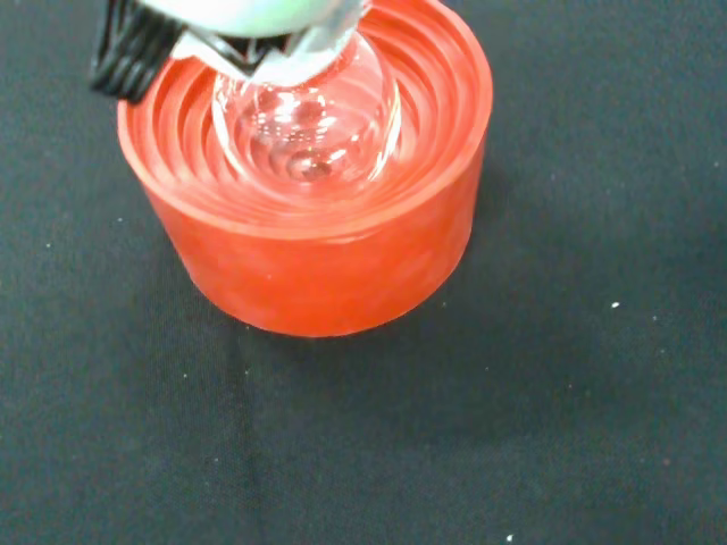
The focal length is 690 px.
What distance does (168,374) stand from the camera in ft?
0.631

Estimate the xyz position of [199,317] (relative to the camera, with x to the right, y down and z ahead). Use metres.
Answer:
(-0.048, 0.013, 0.201)

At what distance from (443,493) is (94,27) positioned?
21.6 cm

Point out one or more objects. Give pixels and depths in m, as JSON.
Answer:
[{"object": "round-bottom flask", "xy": [308, 119], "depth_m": 0.175}, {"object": "red ribbed stand", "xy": [312, 244], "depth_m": 0.157}]

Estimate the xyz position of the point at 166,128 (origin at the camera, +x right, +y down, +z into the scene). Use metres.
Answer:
(-0.052, -0.038, 0.183)

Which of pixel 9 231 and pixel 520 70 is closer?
pixel 9 231

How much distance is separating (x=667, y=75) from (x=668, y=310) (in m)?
0.095

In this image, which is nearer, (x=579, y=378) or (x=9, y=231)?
(x=579, y=378)

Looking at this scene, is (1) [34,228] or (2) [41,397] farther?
(1) [34,228]

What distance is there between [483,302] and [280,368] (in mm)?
61

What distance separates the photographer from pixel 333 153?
0.179 metres

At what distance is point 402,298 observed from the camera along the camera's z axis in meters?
0.191

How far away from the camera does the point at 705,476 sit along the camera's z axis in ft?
0.568

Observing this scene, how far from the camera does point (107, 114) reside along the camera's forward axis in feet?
0.803

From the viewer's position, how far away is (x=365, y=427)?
0.598 ft

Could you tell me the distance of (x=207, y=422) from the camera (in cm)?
18.5

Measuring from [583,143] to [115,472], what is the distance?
17.3 cm

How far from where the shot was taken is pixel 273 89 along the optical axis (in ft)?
0.561
